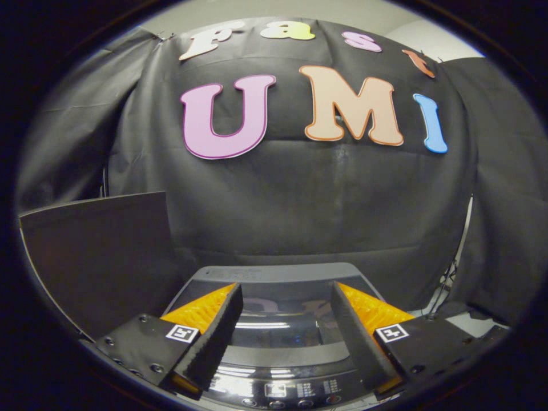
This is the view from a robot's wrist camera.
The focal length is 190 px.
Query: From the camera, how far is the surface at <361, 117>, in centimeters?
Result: 42.3 centimeters.
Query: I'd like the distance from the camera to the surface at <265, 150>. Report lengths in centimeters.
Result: 46.3 centimeters.
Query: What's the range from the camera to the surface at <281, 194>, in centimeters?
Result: 48.5 centimeters.
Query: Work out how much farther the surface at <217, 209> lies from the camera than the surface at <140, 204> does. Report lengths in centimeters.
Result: 24.8 centimeters.
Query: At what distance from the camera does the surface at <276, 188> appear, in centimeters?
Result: 48.3 centimeters.
